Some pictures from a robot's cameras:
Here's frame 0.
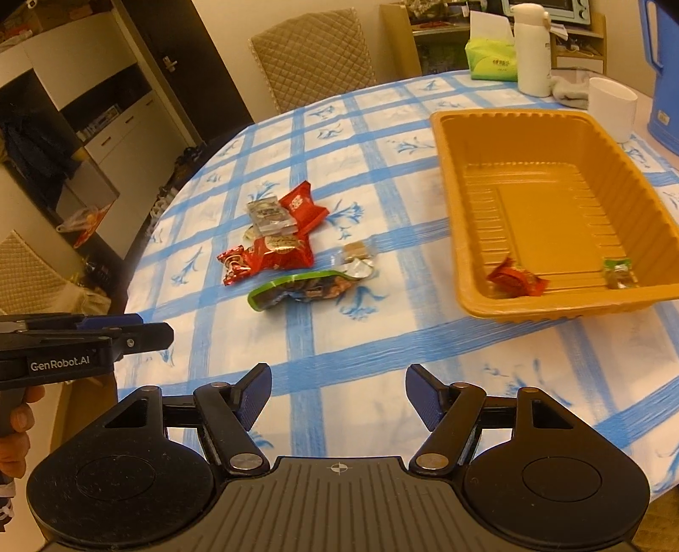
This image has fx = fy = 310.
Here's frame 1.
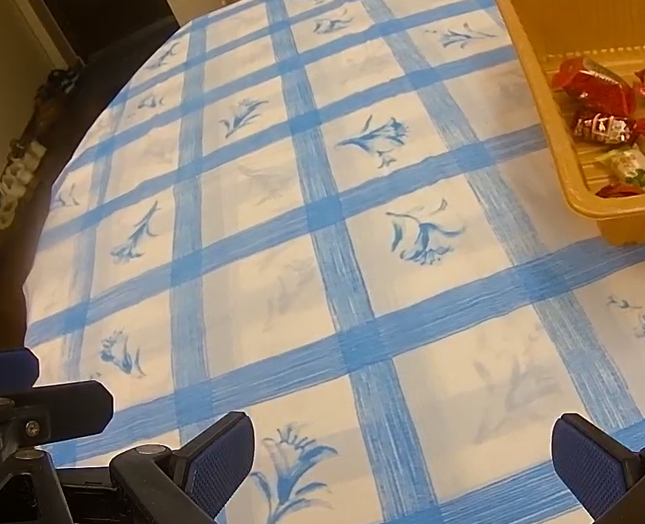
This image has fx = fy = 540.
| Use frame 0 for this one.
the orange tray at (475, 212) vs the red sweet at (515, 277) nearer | The red sweet. |
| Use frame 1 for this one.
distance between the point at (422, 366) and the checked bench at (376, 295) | 0.058 metres. |
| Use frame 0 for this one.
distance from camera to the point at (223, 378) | 0.277 metres. |
